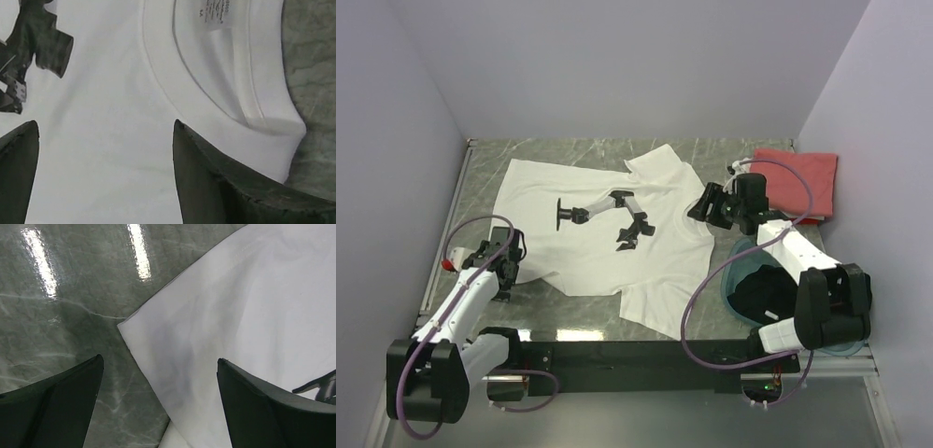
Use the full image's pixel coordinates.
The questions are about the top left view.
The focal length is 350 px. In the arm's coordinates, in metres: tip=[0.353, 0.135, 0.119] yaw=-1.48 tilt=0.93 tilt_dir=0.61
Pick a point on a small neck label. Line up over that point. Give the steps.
Small neck label: at (219, 3)
Spot straight below the gripper: (198, 101)
Error right in the picture: about 0.013 m
Error up in the picture: about 0.064 m
Picture right, in the arm's axes = (cos(yaw), sin(yaw)) = (cos(-1.48), sin(-1.48)) = (0.091, -0.996)
Picture up, in the arm's axes = (-sin(yaw), cos(yaw)) = (0.996, 0.091)
Move = error right * picture right + error up * picture up = 0.013 * (0.091, -0.996) + 0.064 * (0.996, 0.091) = (0.065, -0.007) m
Target = tip + move = (0.353, 0.135) + (0.065, -0.007) = (0.418, 0.128) m
Distance to move = sqrt(0.065^2 + (-0.007)^2) = 0.065 m
Lined up before moving (within 0.02 m)? 0.065 >= 0.02, so no
